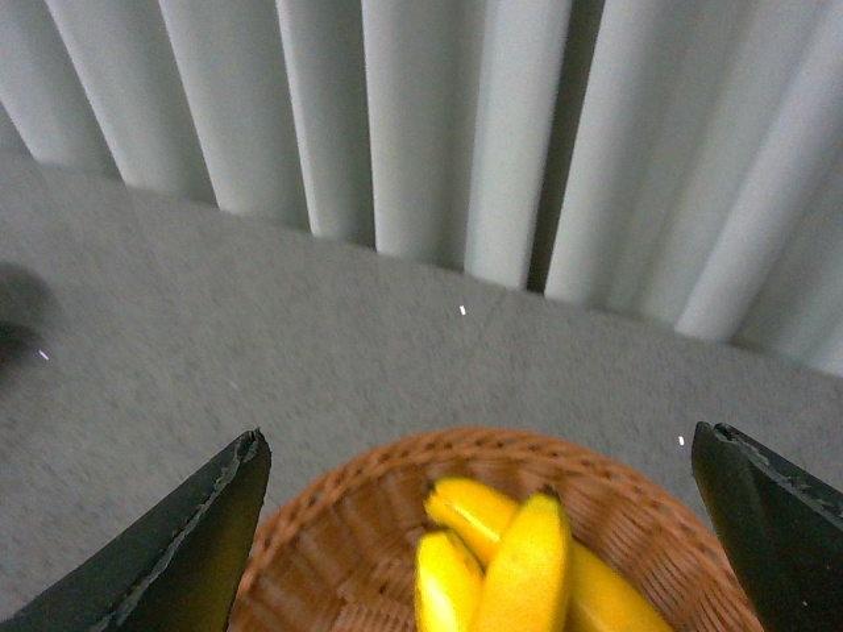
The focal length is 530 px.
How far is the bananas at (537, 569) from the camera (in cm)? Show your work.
True size ~ 3.3 cm
Endpoints: (493, 558), (571, 579)
Size in the image = sqrt((571 - 493)**2 + (579 - 558)**2) = 81 px
Distance from the camera = focal length * true size / size in the image = 530 * 3.3 / 81 = 21.6 cm
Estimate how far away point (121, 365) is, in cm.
41.0
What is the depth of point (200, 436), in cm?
36.2
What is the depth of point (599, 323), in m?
0.46
